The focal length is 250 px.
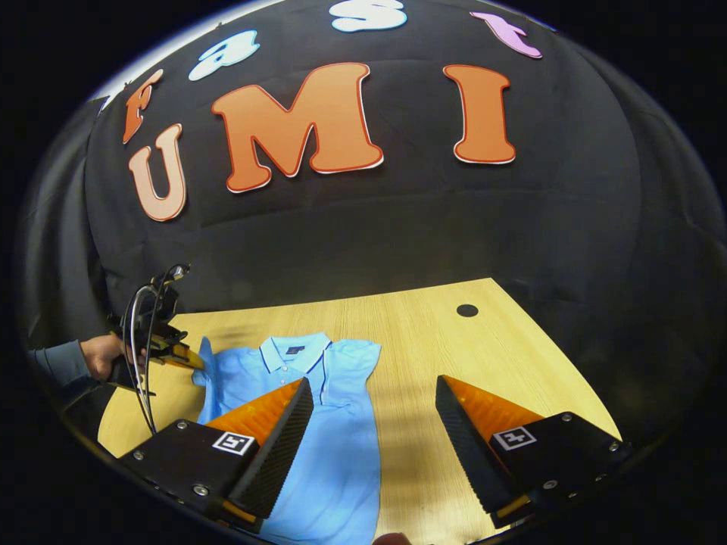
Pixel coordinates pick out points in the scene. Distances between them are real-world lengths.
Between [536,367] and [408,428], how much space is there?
249 millimetres

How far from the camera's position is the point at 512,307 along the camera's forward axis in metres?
0.488

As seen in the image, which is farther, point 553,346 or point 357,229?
point 357,229

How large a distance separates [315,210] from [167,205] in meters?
0.430

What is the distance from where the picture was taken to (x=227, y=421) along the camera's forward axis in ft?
0.262

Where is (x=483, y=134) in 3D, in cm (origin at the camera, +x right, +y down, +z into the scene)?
(25.3, -33.8, 39.3)

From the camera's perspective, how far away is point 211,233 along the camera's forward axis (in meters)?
0.527

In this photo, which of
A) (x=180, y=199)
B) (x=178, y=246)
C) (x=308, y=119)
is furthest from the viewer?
(x=178, y=246)

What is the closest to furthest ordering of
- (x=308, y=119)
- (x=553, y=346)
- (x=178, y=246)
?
1. (x=553, y=346)
2. (x=308, y=119)
3. (x=178, y=246)

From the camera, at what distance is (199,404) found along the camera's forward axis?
1.066ft

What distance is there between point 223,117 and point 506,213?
71.0 cm

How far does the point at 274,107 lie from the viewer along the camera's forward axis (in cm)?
36.8

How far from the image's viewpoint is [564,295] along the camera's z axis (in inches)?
20.09

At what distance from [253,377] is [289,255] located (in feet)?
1.076

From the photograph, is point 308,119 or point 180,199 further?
point 180,199

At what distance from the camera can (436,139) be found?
16.26 inches

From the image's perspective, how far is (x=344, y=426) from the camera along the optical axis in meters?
0.287

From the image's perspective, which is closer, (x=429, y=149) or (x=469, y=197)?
(x=429, y=149)

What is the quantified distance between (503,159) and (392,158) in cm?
25.4

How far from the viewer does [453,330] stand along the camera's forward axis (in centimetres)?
46.5

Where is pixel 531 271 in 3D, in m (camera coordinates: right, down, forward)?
(0.489, -0.008, 0.588)

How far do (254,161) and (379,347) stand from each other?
1.673 ft

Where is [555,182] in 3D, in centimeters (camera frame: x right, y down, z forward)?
(47.8, -26.3, 42.5)
